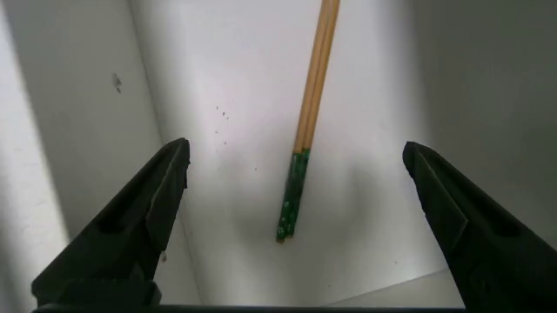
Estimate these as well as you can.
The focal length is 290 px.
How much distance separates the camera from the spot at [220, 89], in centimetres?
around 22cm

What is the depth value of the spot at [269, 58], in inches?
around 9in

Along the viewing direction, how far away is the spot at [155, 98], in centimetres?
around 21cm

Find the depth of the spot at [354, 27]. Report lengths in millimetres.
around 230mm

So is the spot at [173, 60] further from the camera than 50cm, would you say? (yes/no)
no

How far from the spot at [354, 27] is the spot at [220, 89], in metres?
around 0.12m

